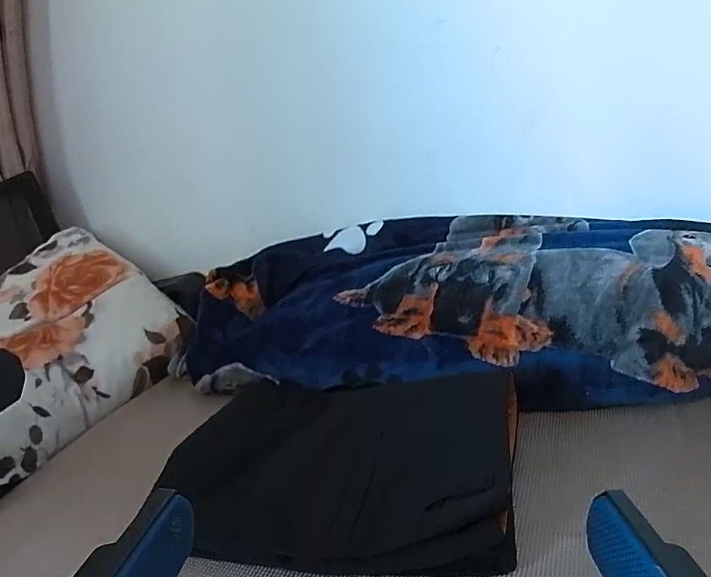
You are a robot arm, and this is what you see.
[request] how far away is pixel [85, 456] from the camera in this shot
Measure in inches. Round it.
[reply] The camera is 19 in from pixel [85, 456].
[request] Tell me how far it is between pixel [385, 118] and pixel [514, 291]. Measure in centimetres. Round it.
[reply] roughly 29 cm
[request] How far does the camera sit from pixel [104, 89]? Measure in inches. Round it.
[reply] Pixel [104, 89] sits about 30 in away.
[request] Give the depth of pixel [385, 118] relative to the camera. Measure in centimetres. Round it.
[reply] Maybe 58 cm.
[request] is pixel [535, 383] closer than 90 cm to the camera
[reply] Yes
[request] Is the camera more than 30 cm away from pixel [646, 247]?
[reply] Yes
